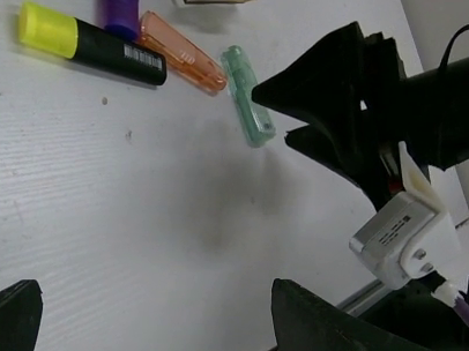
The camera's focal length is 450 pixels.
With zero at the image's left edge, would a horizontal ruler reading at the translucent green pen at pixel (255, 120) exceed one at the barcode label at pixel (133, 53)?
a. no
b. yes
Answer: b
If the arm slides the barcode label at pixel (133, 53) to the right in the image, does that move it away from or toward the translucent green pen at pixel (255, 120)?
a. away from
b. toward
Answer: b
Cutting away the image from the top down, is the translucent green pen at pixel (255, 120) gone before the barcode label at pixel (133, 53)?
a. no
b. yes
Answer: a
